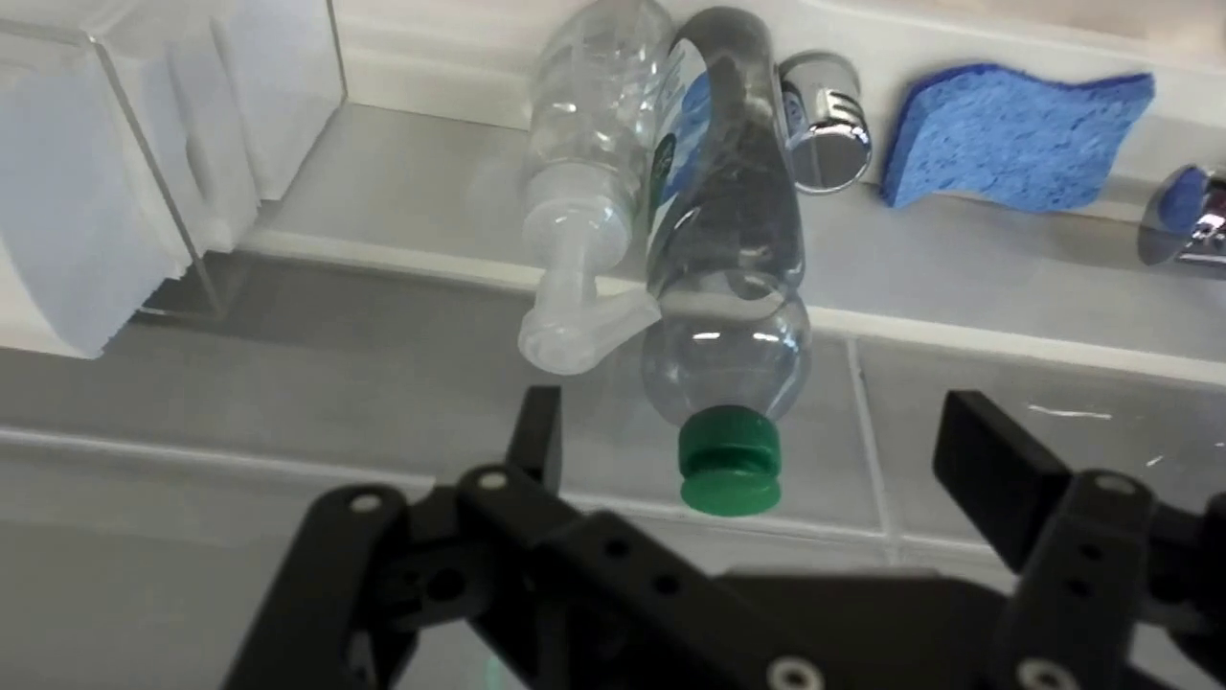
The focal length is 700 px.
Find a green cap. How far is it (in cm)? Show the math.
Location: (730, 437)
Edge pixels: (730, 405), (730, 516)
Apparent span = 516 - 405 = 111 px
Actual span ≈ 3.3 cm
Depth = focal length * actual span / apparent span = 700 * 3.3 / 111 = 20.8 cm
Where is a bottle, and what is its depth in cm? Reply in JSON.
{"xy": [725, 346], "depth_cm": 20.6}
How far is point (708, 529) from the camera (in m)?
0.258
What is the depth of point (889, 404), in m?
0.303
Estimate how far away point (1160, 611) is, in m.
0.113
